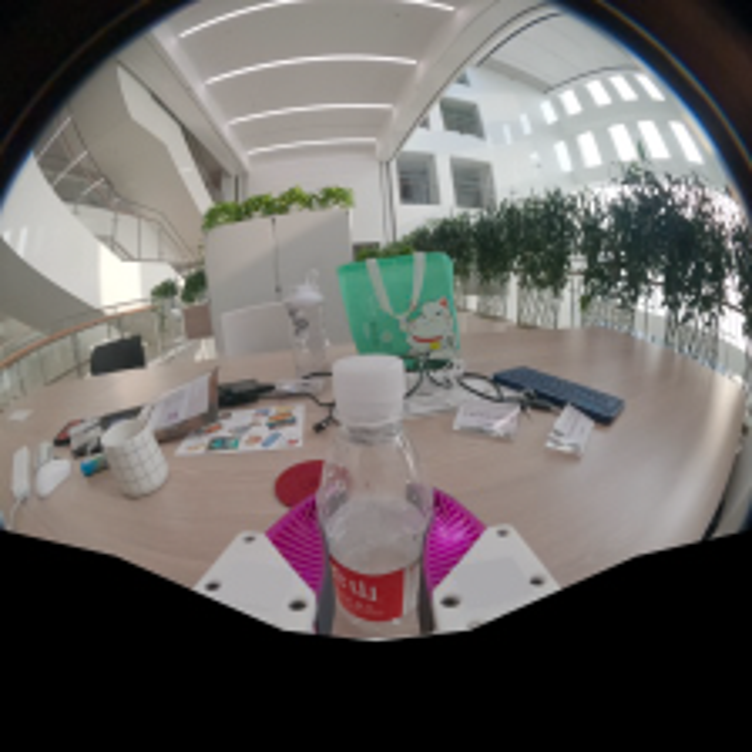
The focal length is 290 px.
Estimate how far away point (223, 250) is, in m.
2.38
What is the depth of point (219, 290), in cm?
249.0
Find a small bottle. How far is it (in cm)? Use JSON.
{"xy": [303, 303], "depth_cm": 56.7}
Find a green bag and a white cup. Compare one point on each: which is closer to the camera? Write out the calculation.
Green bag: at (404, 307), depth ≈ 60.3 cm
White cup: at (135, 454), depth ≈ 24.1 cm
Depths: 24.1 < 60.3
Answer: white cup
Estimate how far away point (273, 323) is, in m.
1.01
